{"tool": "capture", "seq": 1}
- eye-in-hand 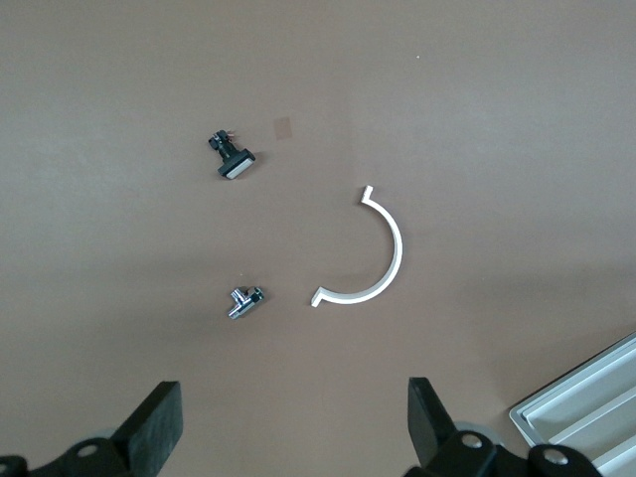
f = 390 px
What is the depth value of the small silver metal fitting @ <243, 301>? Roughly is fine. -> 0.57 m
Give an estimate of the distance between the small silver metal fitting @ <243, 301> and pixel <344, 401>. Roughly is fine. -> 0.23 m
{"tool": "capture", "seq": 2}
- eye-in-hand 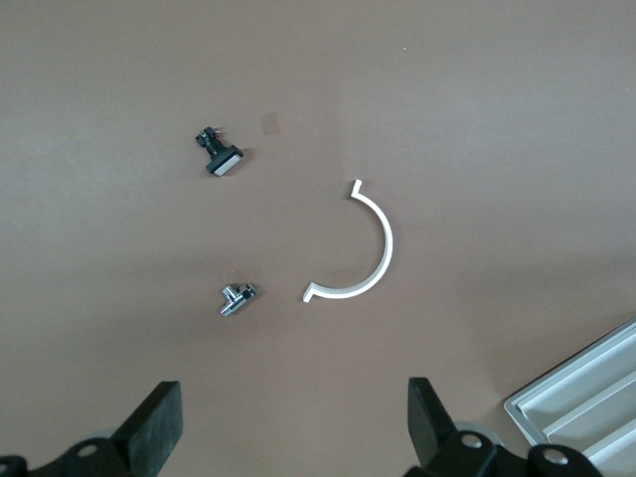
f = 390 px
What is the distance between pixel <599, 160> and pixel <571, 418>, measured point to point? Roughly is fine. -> 0.37 m
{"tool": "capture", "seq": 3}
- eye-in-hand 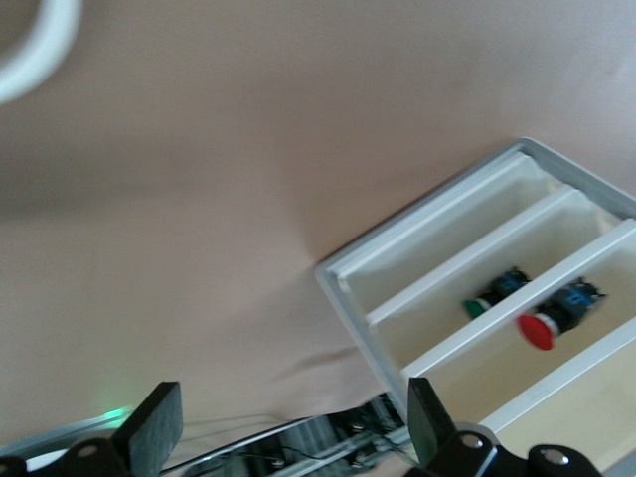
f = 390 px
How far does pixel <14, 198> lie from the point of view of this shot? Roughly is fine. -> 0.25 m
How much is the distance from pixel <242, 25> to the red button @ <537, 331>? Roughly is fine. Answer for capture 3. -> 0.36 m
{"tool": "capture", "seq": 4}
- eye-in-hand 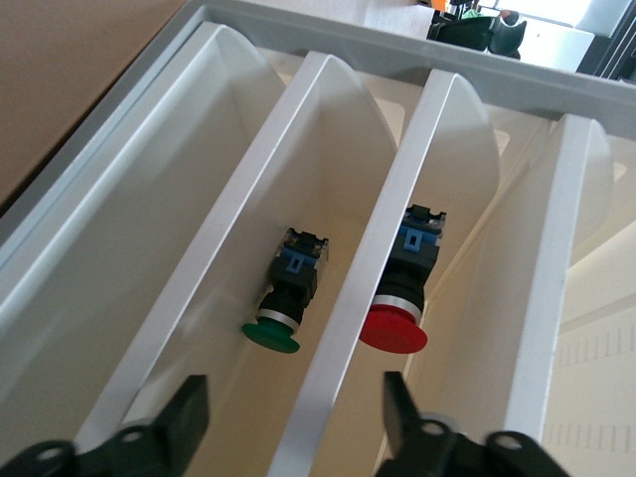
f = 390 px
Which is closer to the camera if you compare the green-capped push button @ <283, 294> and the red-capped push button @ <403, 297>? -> The red-capped push button
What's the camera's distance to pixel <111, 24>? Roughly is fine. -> 0.18 m
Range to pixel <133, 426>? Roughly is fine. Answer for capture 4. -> 0.11 m
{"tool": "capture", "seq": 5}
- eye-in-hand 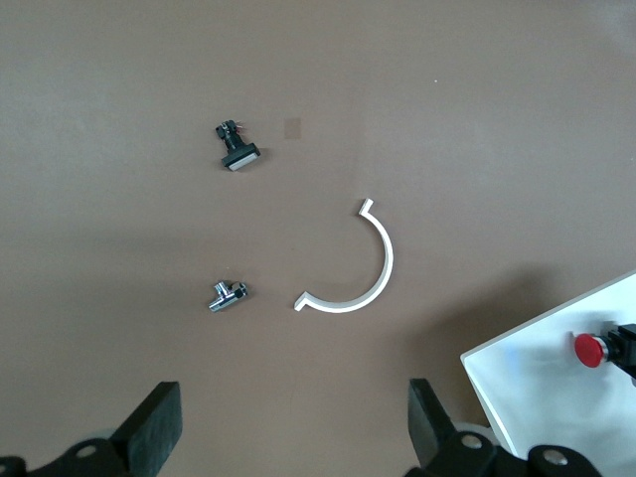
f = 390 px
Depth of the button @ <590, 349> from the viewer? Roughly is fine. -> 0.43 m
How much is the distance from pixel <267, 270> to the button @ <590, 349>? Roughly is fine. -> 0.42 m
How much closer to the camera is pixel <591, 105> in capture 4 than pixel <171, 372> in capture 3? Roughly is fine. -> 0.27 m
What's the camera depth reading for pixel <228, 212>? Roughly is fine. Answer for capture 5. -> 0.56 m
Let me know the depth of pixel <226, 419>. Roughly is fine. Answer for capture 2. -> 0.62 m
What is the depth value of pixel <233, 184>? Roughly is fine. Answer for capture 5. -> 0.55 m
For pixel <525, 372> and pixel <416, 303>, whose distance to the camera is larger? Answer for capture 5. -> Pixel <416, 303>
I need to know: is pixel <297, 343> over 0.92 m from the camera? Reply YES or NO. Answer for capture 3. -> NO
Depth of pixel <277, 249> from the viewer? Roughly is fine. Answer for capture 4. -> 0.24 m
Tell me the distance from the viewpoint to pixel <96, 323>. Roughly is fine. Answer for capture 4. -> 0.19 m
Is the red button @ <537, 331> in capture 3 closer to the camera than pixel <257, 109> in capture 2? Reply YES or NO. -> YES
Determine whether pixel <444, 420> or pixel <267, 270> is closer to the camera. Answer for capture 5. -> Pixel <444, 420>
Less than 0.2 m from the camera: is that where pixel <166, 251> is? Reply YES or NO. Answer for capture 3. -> NO
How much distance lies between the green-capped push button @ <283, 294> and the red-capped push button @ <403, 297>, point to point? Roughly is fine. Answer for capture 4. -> 0.08 m
